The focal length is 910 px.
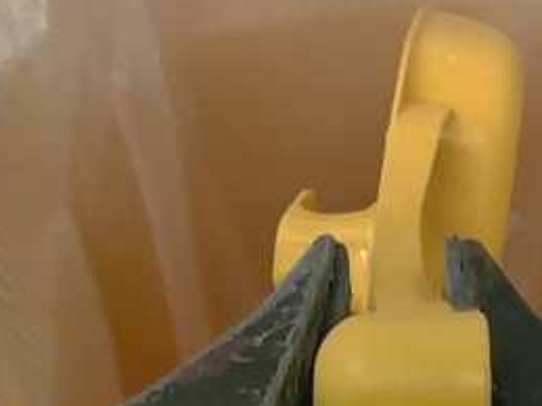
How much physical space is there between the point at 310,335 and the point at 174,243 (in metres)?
0.207

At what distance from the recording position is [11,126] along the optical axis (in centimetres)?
24.3

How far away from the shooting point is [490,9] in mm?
308

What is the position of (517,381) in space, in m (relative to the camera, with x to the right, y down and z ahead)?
(0.024, 0.017, 0.087)

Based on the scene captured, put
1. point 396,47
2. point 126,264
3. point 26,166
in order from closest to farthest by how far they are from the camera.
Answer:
1. point 26,166
2. point 126,264
3. point 396,47

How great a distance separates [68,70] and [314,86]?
96 mm

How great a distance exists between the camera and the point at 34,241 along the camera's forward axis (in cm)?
25.2

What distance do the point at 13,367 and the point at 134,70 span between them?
0.297ft

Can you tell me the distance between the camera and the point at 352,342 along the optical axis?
91 millimetres

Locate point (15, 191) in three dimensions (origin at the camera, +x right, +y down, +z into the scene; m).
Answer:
(-0.063, -0.003, 0.245)

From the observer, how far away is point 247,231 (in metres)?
0.340

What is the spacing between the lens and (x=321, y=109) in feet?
1.068

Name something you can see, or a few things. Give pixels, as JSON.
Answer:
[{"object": "scoop", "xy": [440, 168]}]

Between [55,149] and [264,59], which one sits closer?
[55,149]

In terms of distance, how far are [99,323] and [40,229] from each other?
4.0 cm

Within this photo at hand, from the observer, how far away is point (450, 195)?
0.611 ft

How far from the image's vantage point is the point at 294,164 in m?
0.335
